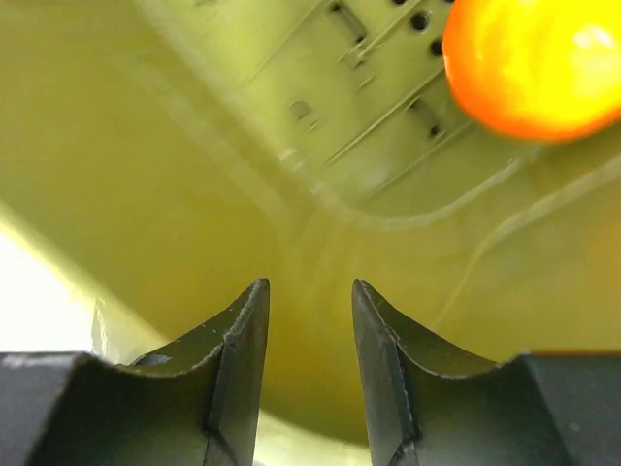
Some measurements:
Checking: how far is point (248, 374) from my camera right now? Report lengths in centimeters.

10.2 centimeters

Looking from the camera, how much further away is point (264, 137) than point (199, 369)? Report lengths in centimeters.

14.5 centimeters

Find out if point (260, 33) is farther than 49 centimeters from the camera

Nope

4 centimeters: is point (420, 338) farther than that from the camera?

Yep

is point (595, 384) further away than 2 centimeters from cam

Yep

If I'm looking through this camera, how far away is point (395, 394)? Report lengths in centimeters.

7.3 centimeters

